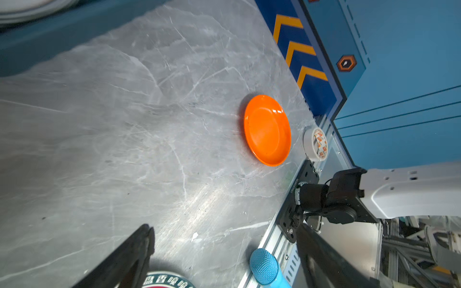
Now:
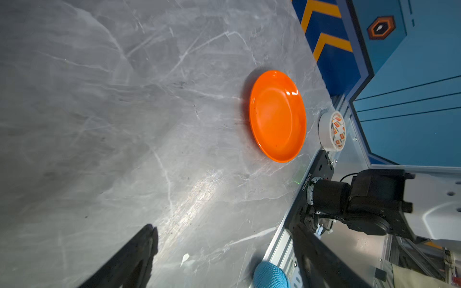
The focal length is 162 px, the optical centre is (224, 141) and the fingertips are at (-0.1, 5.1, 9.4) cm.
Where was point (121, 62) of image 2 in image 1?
[155, 89]
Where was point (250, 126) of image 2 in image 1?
[244, 136]
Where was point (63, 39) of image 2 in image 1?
[121, 75]
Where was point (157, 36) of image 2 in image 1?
[178, 72]
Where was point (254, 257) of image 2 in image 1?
[250, 245]
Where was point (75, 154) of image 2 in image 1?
[124, 149]
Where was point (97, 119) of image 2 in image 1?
[138, 127]
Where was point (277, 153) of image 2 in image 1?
[267, 158]
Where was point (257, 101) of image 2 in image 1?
[249, 118]
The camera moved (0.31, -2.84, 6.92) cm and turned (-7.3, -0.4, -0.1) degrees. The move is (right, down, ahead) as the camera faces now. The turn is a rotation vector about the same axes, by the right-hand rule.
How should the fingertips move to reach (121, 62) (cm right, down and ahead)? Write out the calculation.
Match in image 1: (155, 89)
Lens distortion: small
With the camera's turn undone = (155, 89) rotated by (7.3, 0.4, 0.1) degrees = (153, 65)
Shift in x = 153 − 121 = 32 px
Pixels from centre = 153 − 224 = -71 px
Depth = (focal length × move right − pixels from centre × move ahead) ÷ shift = (162 × 0.31 − (-71) × 6.92) ÷ 32 = (50.22 − (-491.32)) ÷ 32 = 541.54 ÷ 32 = 16.9 cm
Right of the camera ≈ -10.8 cm
Down from the camera ≈ -7.7 cm
Offset = (right, down, depth) − fingertips = (-10.8, -7.7, 16.9) − (-0.1, 5.1, 9.4) = (-10.7, -12.8, 7.5) cm
Between the fingers? no
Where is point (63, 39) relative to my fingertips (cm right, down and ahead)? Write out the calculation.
Match in image 1: (121, 75)
Lens distortion: small
With the camera's turn undone = (121, 75) rotated by (7.3, 0.4, 0.1) degrees = (116, 50)
Shift in x = 116 − 63 = 53 px
Pixels from centre = 116 − 224 = -108 px
Depth = (focal length × move right − pixels from centre × move ahead) ÷ shift = (162 × 0.31 − (-108) × 6.92) ÷ 53 = (50.22 − (-747.36)) ÷ 53 = 797.58 ÷ 53 = 15.0 cm
Right of the camera ≈ -15.0 cm
Down from the camera ≈ -8.8 cm
Offset = (right, down, depth) − fingertips = (-15.0, -8.8, 15.0) − (-0.1, 5.1, 9.4) = (-14.9, -13.9, 5.6) cm
Between the fingers? no
